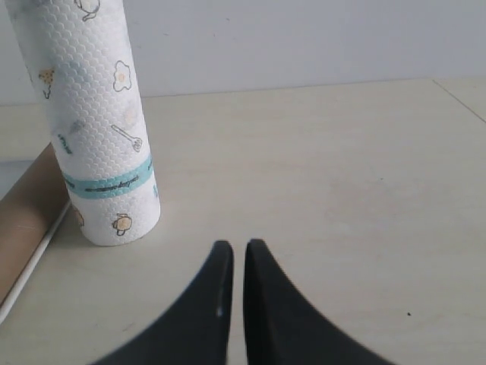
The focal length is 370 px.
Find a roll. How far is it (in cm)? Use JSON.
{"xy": [92, 121], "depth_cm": 30.1}
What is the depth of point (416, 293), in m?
0.309
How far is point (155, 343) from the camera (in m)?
0.064
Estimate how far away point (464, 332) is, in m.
0.279
